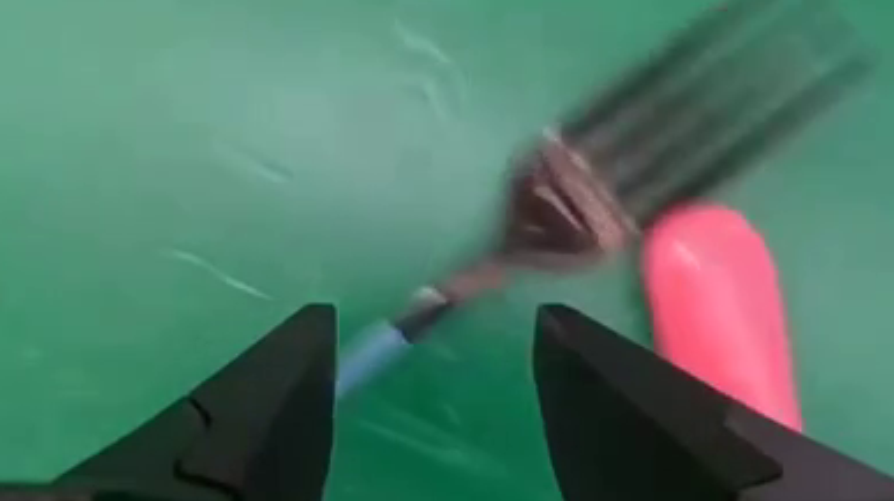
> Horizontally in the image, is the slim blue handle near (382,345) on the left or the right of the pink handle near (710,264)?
left
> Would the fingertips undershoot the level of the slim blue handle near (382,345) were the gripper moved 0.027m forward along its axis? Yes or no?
no
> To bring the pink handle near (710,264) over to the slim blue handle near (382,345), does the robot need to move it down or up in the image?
down
